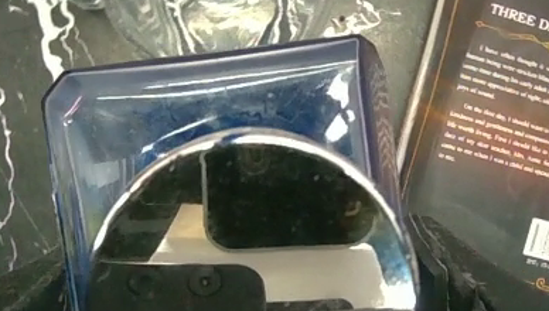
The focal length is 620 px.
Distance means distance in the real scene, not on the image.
> How far is pixel x=416, y=21 to pixel x=544, y=110? Tell me briefly.
94 millimeters
> Need depth of pixel x=170, y=3 from the camera. Tell me briefly.
Approximately 209 millimeters.
> For this image, determine the depth of pixel x=212, y=256. Tell me briefly.
It's roughly 95 millimeters from the lens.
> camera to pixel x=535, y=215 distance pls
Tell me briefly.
It's roughly 368 millimeters from the lens.
> What depth would a depth sensor at the camera report for pixel x=412, y=23? Tell me briefly.
About 370 millimeters.
